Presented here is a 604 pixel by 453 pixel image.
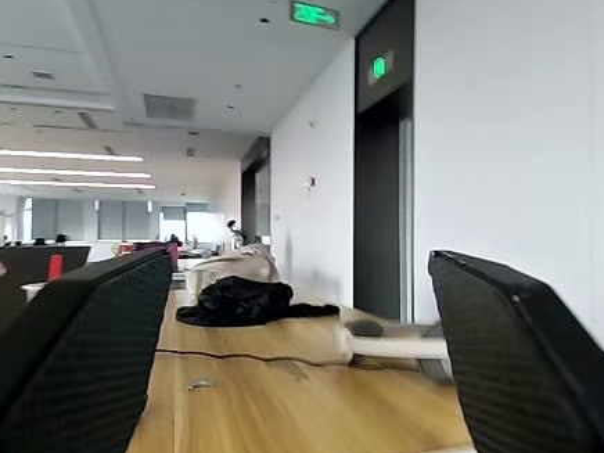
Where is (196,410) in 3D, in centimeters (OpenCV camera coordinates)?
(-14.9, 25.9, 58.6)

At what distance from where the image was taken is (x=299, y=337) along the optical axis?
1003mm

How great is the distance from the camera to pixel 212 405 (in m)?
0.604

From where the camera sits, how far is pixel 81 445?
0.208 ft

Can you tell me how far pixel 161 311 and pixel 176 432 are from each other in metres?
0.507

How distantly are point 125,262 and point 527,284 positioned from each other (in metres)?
0.073

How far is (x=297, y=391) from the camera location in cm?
66.5

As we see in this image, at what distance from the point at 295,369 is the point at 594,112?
3.229 feet

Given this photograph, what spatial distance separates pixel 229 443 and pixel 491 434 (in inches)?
19.47

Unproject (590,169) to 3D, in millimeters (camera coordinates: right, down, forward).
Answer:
(739, -145, 1058)

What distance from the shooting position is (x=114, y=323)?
2.87 inches

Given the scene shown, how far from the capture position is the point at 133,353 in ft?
0.263

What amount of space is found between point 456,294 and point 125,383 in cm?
6.6

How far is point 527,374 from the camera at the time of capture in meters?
0.059

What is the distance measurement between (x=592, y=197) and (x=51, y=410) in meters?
1.260

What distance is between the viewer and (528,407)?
5.9cm

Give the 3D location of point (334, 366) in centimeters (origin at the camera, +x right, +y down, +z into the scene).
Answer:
(6.2, 26.8, 79.0)

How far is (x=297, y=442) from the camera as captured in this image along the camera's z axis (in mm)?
494
